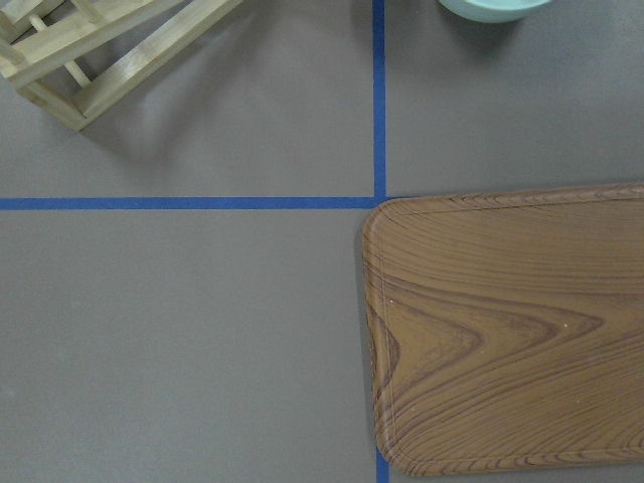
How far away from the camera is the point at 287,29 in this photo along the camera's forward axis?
15.79 inches

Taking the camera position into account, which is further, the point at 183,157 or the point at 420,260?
the point at 183,157

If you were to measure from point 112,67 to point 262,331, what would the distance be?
0.250 metres

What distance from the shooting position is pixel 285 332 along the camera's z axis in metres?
0.381

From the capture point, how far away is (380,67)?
39.7 cm

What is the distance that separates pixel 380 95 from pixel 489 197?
0.407 feet

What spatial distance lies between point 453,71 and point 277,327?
0.259 m

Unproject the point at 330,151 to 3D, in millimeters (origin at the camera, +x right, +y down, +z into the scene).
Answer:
(7, -78, 392)

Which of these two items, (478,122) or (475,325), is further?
(478,122)

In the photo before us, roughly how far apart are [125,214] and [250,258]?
0.112 m

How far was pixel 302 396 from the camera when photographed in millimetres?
376

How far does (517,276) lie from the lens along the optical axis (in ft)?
1.208

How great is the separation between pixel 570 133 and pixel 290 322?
0.279 metres

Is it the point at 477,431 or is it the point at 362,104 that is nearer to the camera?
the point at 477,431

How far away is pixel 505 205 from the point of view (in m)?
0.373

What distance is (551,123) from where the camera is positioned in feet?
1.275

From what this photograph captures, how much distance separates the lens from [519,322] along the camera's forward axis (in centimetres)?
36.6

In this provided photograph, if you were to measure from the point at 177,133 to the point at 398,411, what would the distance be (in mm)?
290

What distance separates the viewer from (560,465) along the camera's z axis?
1.177 ft

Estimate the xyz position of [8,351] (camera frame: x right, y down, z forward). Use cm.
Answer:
(-26.0, 8.9, 38.6)

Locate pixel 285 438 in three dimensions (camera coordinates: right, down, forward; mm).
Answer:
(-30, 155, 374)
